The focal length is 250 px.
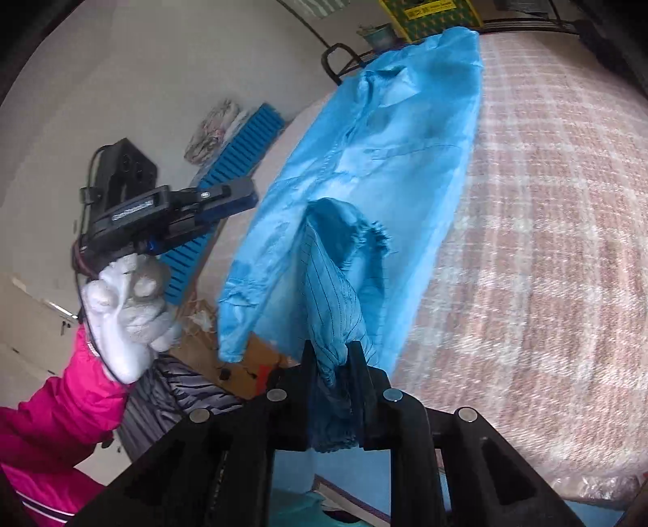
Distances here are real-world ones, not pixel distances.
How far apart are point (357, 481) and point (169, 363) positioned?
1.491 feet

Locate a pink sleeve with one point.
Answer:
[53,425]

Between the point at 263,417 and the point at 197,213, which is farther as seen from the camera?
the point at 197,213

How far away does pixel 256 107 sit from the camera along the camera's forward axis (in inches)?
69.19

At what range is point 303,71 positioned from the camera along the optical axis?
1.344m

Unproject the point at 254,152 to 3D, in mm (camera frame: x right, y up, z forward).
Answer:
(-585, 1046, 1772)

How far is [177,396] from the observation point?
328mm

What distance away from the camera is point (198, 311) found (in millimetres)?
1190

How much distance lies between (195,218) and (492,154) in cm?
25.5

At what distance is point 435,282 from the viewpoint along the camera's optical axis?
14.3 cm

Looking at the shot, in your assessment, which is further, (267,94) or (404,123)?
(267,94)

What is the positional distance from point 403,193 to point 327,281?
106 mm

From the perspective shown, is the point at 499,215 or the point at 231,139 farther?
the point at 231,139

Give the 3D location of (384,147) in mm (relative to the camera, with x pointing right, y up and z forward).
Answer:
(58, 135, 222)

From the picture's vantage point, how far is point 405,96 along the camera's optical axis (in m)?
0.240

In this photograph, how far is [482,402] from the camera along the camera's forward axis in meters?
0.094

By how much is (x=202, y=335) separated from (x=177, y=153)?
2087 mm

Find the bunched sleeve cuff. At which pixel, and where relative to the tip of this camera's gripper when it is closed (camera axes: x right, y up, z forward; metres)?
(335,283), offset (0.003, 0.035, -0.005)

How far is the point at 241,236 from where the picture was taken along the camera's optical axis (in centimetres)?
44.6
